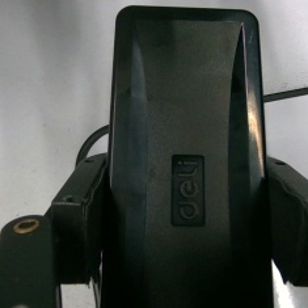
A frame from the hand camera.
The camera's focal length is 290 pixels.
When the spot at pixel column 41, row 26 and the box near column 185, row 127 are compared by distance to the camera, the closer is the box near column 185, row 127.
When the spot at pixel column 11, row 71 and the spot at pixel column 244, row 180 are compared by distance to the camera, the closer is the spot at pixel column 244, row 180.
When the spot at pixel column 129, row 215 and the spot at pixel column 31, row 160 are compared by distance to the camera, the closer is the spot at pixel column 129, row 215.
